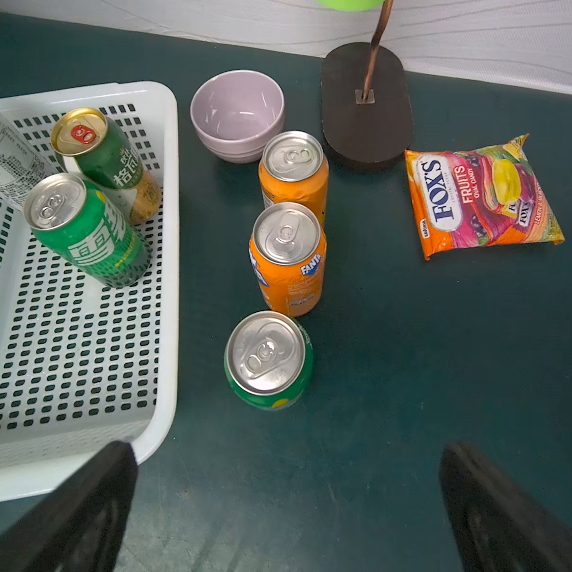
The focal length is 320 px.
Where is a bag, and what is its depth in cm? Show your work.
Location: (482, 192)
Edge pixels: (414, 208), (542, 189)
Size in the image = sqrt((542 - 414)^2 + (208 - 189)^2) = 129 px
True size ≈ 15.0 cm
Distance = focal length * true size / size in the image = 320 * 15.0 / 129 = 37.2 cm
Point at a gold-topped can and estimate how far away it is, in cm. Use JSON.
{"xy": [112, 169], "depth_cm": 32.5}
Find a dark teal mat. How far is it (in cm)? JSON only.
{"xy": [408, 346], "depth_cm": 34.5}
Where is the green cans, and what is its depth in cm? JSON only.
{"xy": [92, 237], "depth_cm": 29.0}
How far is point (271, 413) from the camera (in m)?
0.322
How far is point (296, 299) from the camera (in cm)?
30.8
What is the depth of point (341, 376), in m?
0.334
